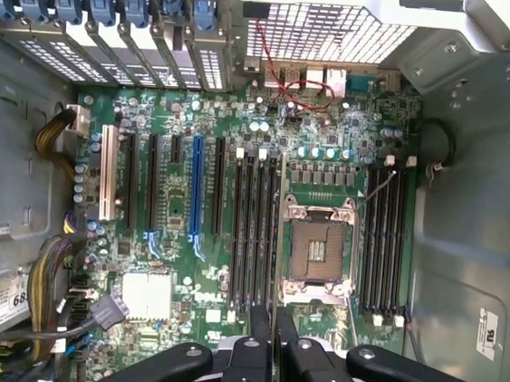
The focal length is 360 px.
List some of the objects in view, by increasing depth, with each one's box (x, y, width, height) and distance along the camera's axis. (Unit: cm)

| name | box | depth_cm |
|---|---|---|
| yellow black cable bundle | [28, 234, 57, 127] | 25.0 |
| yellow black cable bundle | [34, 109, 42, 70] | 26.1 |
| white expansion slot | [99, 125, 19, 96] | 31.6 |
| black memory slot | [124, 133, 16, 98] | 32.2 |
| black memory slot | [170, 135, 12, 28] | 32.3 |
| blue expansion slot | [188, 135, 18, 127] | 32.4 |
| black memory slot | [145, 134, 14, 98] | 32.5 |
| black memory slot | [212, 138, 14, 96] | 32.5 |
| black memory slot | [260, 158, 17, 148] | 33.1 |
| black memory slot | [379, 176, 19, 137] | 33.1 |
| green motherboard | [74, 77, 346, 305] | 33.2 |
| black memory slot | [369, 170, 15, 142] | 33.2 |
| black memory slot | [374, 185, 16, 126] | 33.2 |
| black memory slot | [250, 161, 15, 144] | 33.2 |
| black memory slot | [239, 156, 16, 156] | 33.3 |
| black memory slot | [228, 159, 15, 150] | 33.4 |
| black memory slot | [391, 171, 16, 138] | 33.4 |
| black memory slot | [386, 174, 17, 139] | 33.5 |
| black memory slot | [359, 168, 19, 142] | 33.7 |

